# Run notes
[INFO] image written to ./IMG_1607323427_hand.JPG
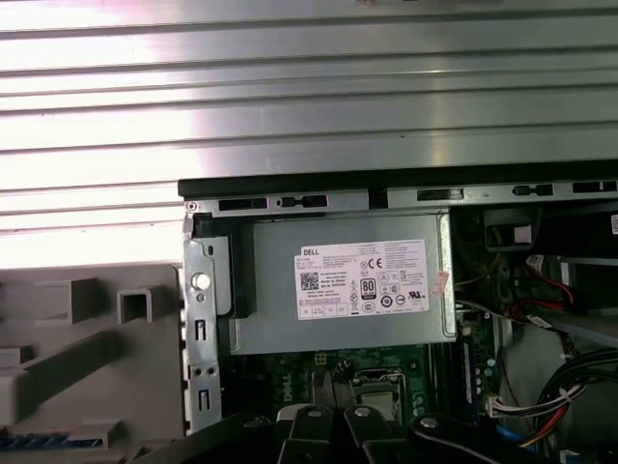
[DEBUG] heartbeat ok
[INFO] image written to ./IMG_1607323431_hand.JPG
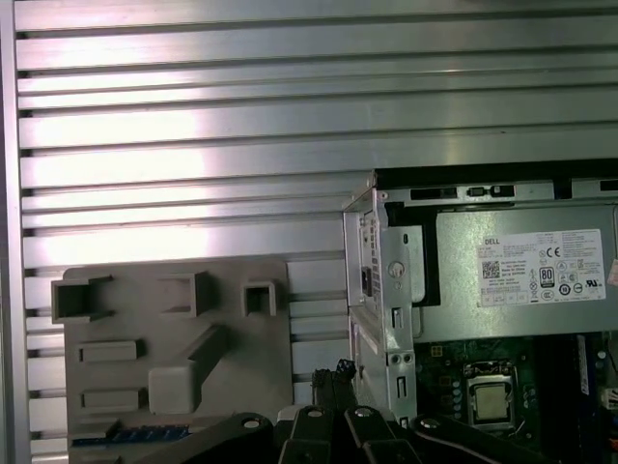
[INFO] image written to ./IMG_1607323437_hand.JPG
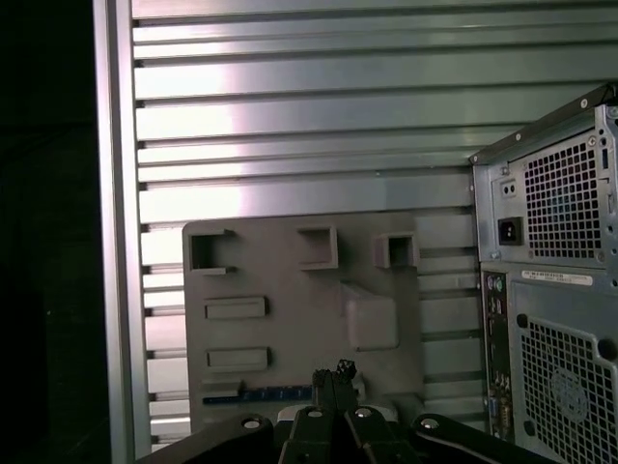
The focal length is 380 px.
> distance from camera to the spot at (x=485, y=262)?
13.9 inches
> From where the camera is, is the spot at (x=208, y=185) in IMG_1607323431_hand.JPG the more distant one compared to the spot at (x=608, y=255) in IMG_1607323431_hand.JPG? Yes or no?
yes
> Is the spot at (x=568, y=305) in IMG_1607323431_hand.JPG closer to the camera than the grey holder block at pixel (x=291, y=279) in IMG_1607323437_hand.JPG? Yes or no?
yes
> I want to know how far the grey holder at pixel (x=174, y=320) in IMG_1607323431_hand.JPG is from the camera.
14.6 inches
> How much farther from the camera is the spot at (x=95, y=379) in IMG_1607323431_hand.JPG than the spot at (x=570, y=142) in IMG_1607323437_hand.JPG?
4.6 inches
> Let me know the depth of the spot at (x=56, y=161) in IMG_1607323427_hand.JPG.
15.0 inches
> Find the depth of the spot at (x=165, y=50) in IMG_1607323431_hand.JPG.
15.2 inches
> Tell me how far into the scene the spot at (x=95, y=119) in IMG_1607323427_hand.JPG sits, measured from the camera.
15.0 inches
